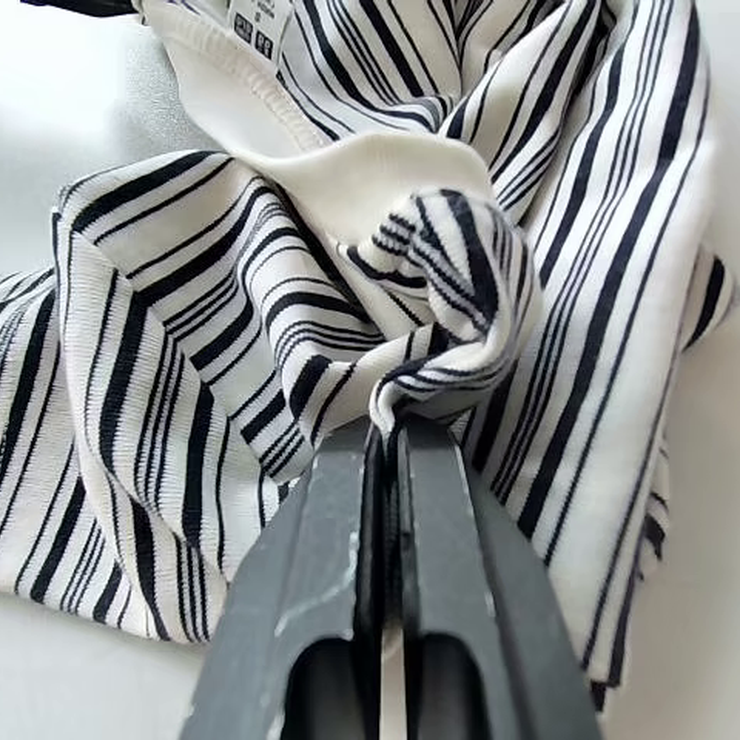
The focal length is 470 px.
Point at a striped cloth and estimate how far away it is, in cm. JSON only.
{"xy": [450, 232], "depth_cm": 7.4}
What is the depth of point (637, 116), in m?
0.119
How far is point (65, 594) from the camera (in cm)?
11.8
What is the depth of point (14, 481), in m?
0.123
